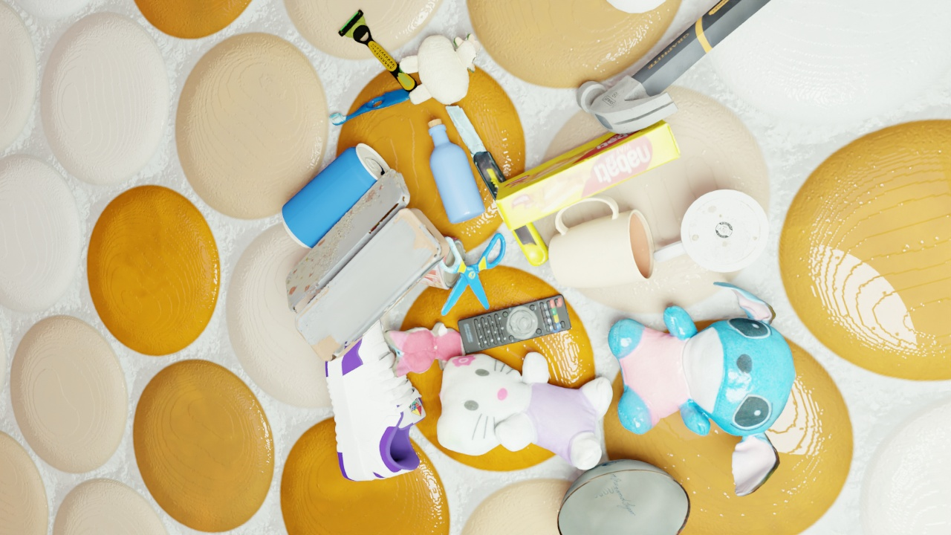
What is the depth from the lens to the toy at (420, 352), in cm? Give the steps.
Opposite edges: (391, 348), (460, 336)
True span parallel to the image plane ≈ 9.2 cm
Span in the image = sqrt((460 - 391)^2 + (348 - 336)^2) = 70 px
Focal length ≈ 680 px
Depth = focal length * true span / span in the image = 680 * 9.2 / 70 = 89.4 cm
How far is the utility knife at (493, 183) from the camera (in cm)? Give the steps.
Opposite edges: (453, 105), (542, 263)
True span parallel to the image plane ≈ 22.7 cm
Span in the image = sqrt((542 - 453)^2 + (263 - 105)^2) = 181 px
Depth = focal length * true span / span in the image = 680 * 22.7 / 181 = 85.3 cm
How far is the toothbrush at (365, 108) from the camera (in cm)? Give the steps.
Opposite edges: (330, 121), (408, 92)
True span parallel to the image plane ≈ 11.1 cm
Span in the image = sqrt((408 - 330)^2 + (121 - 92)^2) = 83 px
Depth = focal length * true span / span in the image = 680 * 11.1 / 83 = 90.9 cm
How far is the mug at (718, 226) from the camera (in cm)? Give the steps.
Opposite edges: (655, 251), (763, 251)
True span parallel to the image plane ≈ 11.6 cm
Span in the image = 763 - 655 = 108 px
Depth = focal length * true span / span in the image = 680 * 11.6 / 108 = 73.0 cm
